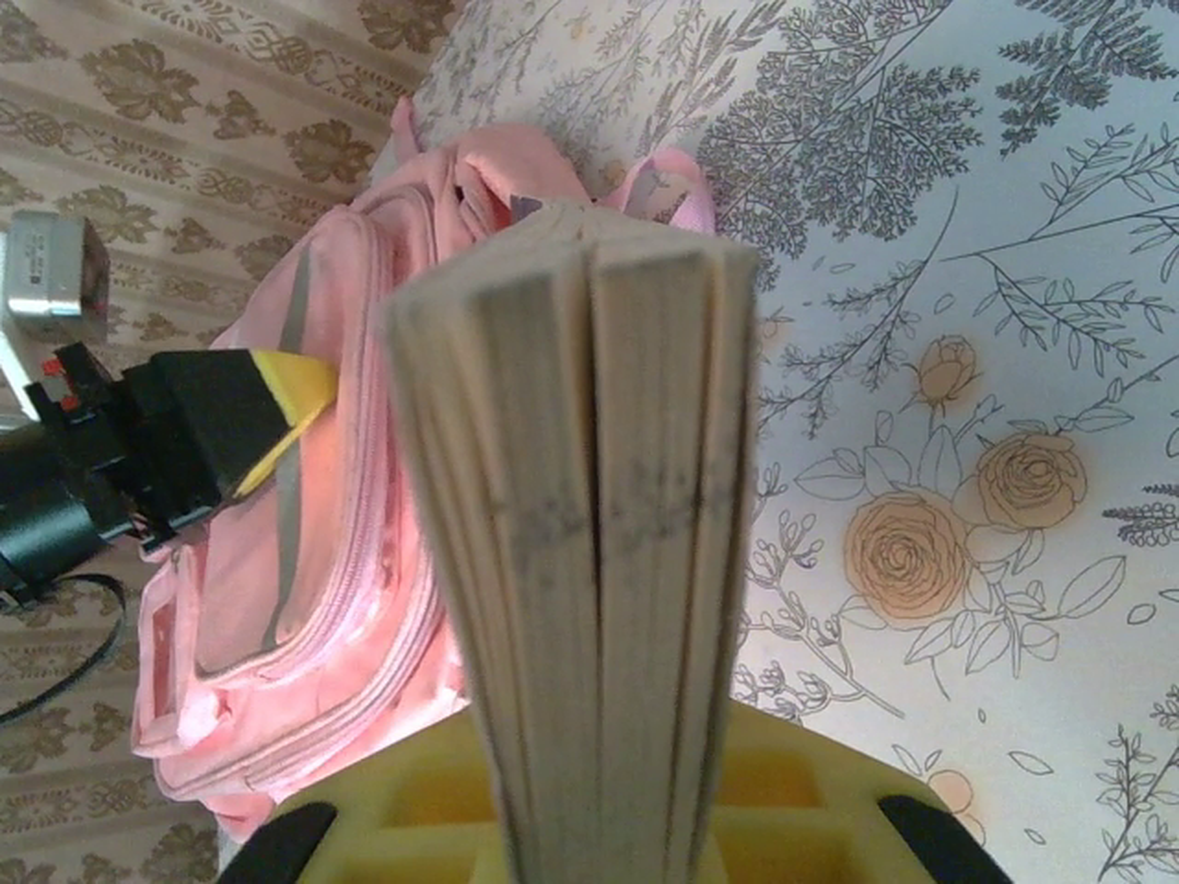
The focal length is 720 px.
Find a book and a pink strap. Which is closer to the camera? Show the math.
Book: pixel (571, 360), depth ≈ 5.1 cm
Pink strap: pixel (697, 210), depth ≈ 28.5 cm
Compare the depths: 5.1 < 28.5
Answer: book
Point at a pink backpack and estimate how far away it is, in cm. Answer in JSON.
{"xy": [297, 643], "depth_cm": 27.7}
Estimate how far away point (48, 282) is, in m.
0.265
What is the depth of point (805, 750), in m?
0.070
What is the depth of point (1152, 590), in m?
0.168
